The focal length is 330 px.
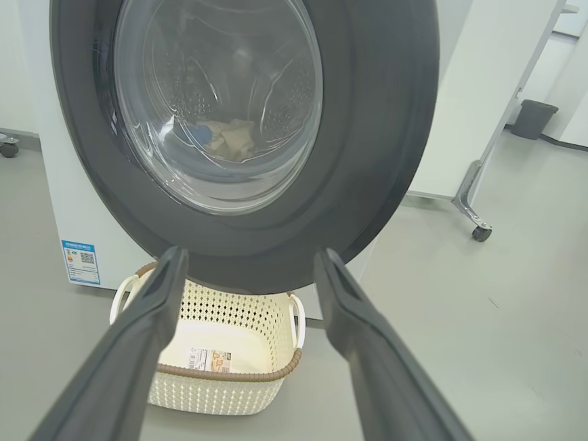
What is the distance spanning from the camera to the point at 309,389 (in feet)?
2.011

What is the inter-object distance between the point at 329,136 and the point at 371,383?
274 millimetres

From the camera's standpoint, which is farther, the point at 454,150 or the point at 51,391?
the point at 454,150

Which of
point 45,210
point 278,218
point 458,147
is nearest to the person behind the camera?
point 278,218

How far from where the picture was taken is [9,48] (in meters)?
0.937

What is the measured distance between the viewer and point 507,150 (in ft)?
8.626

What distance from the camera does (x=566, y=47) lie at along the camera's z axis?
3390 millimetres

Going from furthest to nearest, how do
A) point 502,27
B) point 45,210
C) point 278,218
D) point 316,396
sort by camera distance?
point 502,27 → point 45,210 → point 316,396 → point 278,218

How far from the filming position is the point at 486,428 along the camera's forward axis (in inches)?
24.86

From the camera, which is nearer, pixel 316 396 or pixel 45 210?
pixel 316 396

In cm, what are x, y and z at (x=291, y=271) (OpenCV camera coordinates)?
(-0.3, 6.0, 38.8)

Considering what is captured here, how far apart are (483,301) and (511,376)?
23.7cm

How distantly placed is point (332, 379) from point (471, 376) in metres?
0.306

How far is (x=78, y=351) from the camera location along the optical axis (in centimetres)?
55.9

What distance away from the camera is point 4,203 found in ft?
2.809

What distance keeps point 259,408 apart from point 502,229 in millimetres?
1257

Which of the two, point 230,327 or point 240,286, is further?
point 230,327

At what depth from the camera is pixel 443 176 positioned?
1331 millimetres

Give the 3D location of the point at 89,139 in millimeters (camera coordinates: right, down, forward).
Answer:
(-308, -121, 457)

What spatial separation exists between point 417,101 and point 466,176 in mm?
1212

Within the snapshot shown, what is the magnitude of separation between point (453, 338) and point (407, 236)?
433 mm

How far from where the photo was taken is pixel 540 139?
337.8cm

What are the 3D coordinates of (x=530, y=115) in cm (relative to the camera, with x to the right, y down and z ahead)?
(228.8, -102.4, 341.1)
